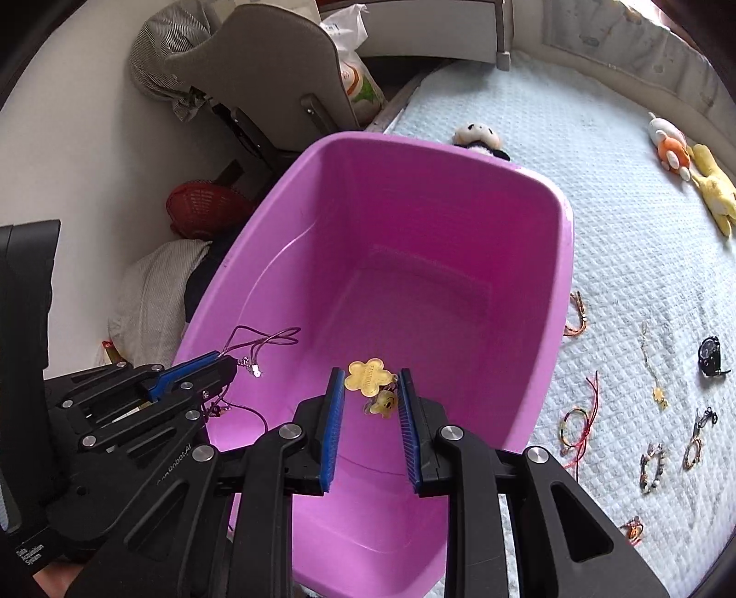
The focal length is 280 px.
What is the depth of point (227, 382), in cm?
15.9
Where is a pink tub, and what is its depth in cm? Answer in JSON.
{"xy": [428, 258], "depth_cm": 36.9}
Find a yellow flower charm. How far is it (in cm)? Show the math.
Location: (366, 376)
Opposite edges: (349, 371), (390, 382)
Size in pixels = √((390 − 349)² + (382 − 371)²) = 42 px
True size ≈ 1.9 cm
Depth = focal length × true size / size in pixels = 280 × 1.9 / 42 = 12.7 cm
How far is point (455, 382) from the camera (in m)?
0.323
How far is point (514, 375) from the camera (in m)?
0.172
